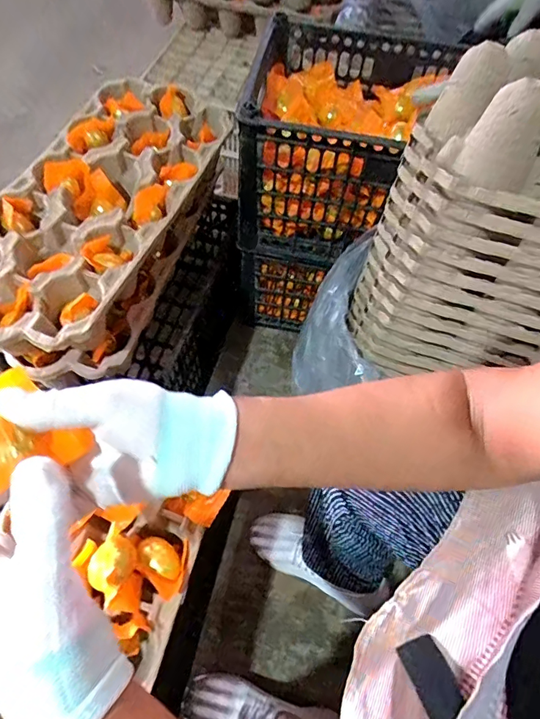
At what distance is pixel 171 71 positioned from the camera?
1.093 metres

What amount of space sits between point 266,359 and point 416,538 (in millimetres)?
633

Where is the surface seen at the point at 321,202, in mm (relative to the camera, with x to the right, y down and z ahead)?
(82, -253, 731)

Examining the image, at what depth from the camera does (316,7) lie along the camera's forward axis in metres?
1.047

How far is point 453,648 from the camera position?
36.9 cm

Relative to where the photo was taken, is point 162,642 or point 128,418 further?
point 162,642

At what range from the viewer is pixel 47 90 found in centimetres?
131.1

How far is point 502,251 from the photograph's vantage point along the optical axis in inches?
18.31

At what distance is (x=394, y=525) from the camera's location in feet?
1.319

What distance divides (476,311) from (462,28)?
1288mm

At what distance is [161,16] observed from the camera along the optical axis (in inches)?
45.02

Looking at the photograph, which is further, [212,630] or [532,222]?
[212,630]

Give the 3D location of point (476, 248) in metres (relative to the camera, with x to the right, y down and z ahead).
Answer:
(0.216, -0.117, 0.472)

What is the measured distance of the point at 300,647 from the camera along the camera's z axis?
0.703 meters

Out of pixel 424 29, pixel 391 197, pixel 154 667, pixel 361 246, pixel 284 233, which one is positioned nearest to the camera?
pixel 154 667

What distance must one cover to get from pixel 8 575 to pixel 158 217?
0.507 meters

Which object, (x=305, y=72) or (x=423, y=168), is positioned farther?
(x=305, y=72)

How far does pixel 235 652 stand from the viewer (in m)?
0.696

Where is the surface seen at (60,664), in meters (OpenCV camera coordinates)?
(-0.096, 0.140, 0.201)

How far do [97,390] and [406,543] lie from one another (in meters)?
0.303

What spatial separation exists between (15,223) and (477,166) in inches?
21.55

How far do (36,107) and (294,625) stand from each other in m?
1.487

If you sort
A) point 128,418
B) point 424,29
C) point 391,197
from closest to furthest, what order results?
point 128,418, point 391,197, point 424,29
